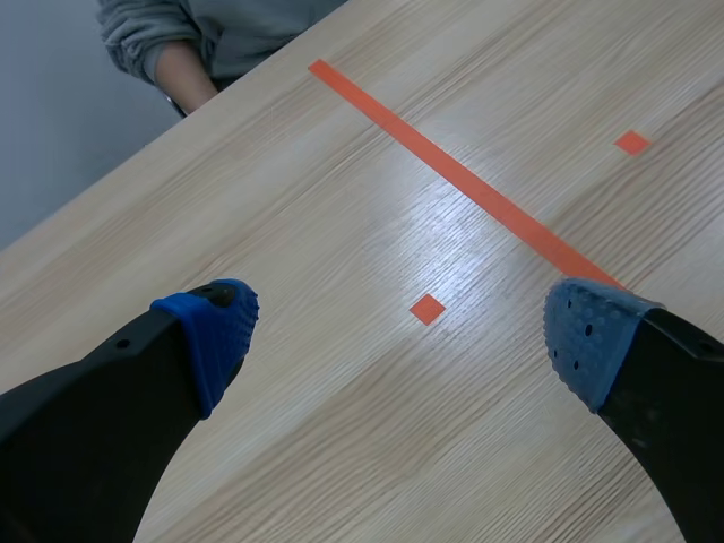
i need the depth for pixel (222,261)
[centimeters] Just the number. 39.6
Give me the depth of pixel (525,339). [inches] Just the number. 12.1
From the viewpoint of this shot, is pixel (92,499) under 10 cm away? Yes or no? Yes
